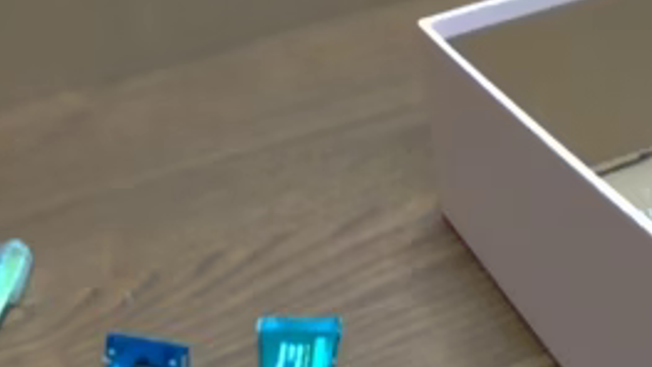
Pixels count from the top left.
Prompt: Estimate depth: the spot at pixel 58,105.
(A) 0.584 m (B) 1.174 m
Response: A

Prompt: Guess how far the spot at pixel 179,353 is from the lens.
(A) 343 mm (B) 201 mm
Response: A

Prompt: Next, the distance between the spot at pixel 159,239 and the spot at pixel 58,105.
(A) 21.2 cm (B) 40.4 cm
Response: A

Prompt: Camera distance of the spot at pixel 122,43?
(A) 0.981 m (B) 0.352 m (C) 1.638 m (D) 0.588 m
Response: D

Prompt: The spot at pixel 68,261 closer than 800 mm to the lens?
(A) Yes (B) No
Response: A

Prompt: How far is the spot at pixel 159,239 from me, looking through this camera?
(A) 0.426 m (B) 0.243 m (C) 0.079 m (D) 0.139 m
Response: A

